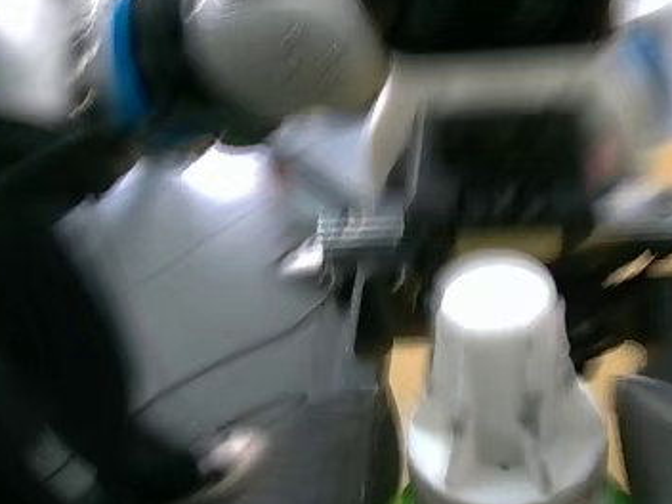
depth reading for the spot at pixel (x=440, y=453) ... 3.0 inches
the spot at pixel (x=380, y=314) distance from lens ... 5.4 inches
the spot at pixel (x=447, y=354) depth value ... 2.9 inches
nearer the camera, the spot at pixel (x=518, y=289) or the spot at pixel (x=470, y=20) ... The spot at pixel (x=518, y=289)
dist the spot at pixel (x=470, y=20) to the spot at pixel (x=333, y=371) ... 2.5 inches
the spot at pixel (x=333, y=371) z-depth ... 5.2 inches
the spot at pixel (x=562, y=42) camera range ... 5.1 inches
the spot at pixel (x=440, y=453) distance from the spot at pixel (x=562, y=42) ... 3.3 inches
